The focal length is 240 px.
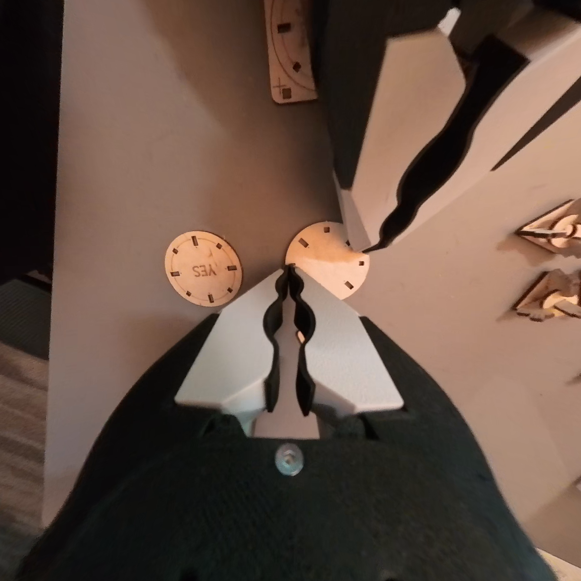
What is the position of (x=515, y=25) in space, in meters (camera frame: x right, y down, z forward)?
(0.059, -0.070, 0.064)

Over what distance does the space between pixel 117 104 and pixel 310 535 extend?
19.8 cm

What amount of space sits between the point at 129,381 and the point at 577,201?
0.329m

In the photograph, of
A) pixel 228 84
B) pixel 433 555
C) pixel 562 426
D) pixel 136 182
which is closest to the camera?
pixel 433 555

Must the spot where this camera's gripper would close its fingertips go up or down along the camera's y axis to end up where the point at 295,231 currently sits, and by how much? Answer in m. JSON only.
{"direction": "up", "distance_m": 0.022}

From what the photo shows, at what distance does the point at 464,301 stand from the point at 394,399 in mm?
130

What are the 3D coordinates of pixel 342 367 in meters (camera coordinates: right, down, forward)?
(0.016, 0.023, 0.074)

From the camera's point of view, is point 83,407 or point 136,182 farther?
point 83,407

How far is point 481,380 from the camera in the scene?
7.12 inches

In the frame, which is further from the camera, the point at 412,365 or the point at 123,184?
the point at 123,184

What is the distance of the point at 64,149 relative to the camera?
0.478 feet

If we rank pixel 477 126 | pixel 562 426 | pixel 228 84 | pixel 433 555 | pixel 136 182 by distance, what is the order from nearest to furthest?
1. pixel 433 555
2. pixel 477 126
3. pixel 228 84
4. pixel 136 182
5. pixel 562 426

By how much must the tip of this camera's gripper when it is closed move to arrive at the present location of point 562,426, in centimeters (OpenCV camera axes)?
(21.1, 12.0, 3.6)

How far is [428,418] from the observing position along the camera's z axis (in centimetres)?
6.1

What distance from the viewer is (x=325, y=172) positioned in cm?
13.9

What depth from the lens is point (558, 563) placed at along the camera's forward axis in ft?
0.824

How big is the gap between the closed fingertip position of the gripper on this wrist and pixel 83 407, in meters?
0.242

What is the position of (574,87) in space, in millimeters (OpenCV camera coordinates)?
(81, -58, 70)

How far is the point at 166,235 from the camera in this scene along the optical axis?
0.161 meters

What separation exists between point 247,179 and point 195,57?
61mm

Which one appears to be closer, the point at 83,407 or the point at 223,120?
the point at 223,120

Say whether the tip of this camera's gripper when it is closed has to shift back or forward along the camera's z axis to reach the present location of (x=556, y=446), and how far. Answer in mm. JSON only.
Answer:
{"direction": "forward", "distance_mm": 44}

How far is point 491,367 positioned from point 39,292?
421 mm

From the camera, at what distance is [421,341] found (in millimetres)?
173

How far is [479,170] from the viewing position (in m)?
0.092

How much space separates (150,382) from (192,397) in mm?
14

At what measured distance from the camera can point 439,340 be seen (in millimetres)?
172
